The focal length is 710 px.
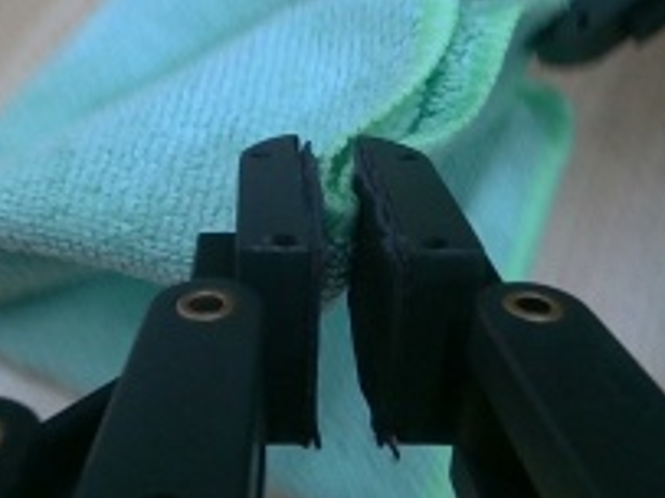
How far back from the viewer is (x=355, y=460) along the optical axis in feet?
0.516

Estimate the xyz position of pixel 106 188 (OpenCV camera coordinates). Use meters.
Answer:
(-0.039, -0.010, 0.118)

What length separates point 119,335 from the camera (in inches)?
5.85

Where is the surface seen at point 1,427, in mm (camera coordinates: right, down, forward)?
(-29, 16, 62)

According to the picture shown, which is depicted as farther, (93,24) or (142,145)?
(93,24)

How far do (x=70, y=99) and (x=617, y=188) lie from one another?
0.148m

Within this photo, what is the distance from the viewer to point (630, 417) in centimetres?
6.3

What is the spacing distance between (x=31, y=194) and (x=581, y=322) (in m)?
0.088

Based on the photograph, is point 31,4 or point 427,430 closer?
point 427,430

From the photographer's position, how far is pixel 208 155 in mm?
127

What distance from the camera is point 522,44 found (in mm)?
167

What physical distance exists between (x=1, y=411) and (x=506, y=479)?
51 millimetres

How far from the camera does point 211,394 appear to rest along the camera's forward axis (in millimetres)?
65

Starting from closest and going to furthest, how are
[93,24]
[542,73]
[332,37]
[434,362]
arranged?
1. [434,362]
2. [332,37]
3. [93,24]
4. [542,73]

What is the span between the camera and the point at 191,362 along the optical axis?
6.9 cm

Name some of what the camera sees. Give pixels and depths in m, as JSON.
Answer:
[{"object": "cloth", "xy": [214, 113], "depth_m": 0.133}]

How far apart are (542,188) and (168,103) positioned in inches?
4.25

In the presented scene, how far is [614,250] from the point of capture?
19.6 centimetres
